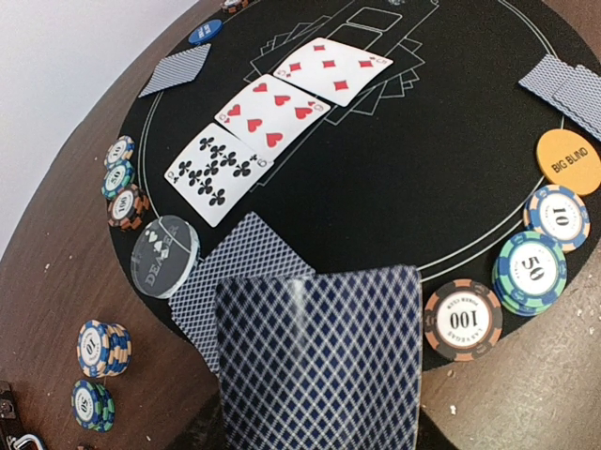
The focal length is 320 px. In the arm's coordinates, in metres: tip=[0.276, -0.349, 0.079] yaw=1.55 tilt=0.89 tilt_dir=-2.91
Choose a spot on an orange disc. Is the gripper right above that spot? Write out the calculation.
Orange disc: pixel (568, 159)
Spot straight below the gripper: (312, 397)
Gap right in the image ~ 0.149 m
Gap up in the image ~ 0.113 m
Image right, in the arm's axes = (cos(yaw), sin(yaw)) = (cos(1.55), sin(1.55)) = (0.021, 1.000)
Image up, in the arm's axes = (-sin(yaw), cos(yaw)) = (-1.000, 0.021)
Move = gap right * image right + gap up * image up = 0.149 * (0.021, 1.000) + 0.113 * (-1.000, 0.021) = (-0.110, 0.151) m
Target = tip + move = (0.276, -0.349) + (-0.110, 0.151) = (0.166, -0.198) m
Length of the move = sqrt((-0.110)**2 + 0.151**2) = 0.187 m
Lined up (within 0.02 m)? 0.187 >= 0.02, so no
